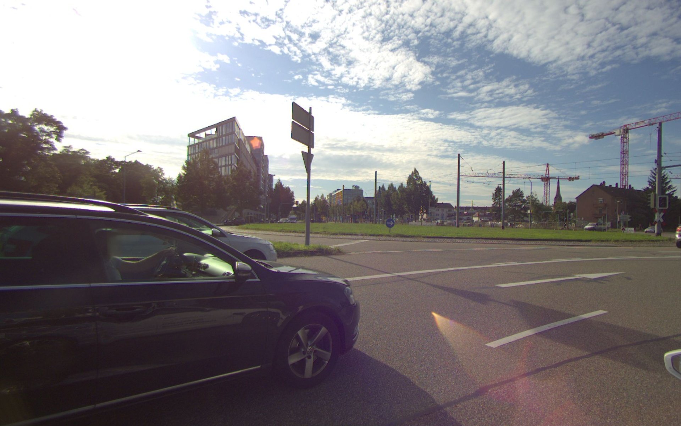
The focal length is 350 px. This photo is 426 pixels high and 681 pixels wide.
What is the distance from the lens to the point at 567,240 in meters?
19.0

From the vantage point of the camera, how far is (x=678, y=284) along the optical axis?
770 cm

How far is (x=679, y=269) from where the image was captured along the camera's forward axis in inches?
384

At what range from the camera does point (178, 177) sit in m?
59.2

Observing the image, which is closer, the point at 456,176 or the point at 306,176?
the point at 306,176

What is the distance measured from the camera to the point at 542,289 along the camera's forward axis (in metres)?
7.12

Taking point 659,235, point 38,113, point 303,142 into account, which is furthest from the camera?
point 38,113

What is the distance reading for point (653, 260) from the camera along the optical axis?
11.7 meters

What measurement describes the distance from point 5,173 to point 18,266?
213 feet

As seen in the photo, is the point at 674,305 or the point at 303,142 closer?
the point at 674,305

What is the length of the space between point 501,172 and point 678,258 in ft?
116

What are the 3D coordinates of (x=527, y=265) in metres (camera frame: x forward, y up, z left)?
(10.19, -1.40, -5.39)

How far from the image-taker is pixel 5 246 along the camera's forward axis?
1.99 metres

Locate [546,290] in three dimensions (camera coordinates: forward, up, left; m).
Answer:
(6.94, -1.44, -4.04)

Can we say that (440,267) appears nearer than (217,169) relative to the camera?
Yes

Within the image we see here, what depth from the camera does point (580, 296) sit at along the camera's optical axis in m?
6.63

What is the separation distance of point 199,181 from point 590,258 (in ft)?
193

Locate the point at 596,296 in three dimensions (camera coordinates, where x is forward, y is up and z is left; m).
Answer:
(6.57, -1.46, -4.76)

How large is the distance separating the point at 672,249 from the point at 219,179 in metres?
59.4

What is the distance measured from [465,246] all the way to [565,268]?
5.88 metres

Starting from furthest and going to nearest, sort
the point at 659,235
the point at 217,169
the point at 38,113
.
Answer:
the point at 217,169 > the point at 38,113 > the point at 659,235

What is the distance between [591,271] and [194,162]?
63.3m

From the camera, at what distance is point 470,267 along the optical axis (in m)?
9.67
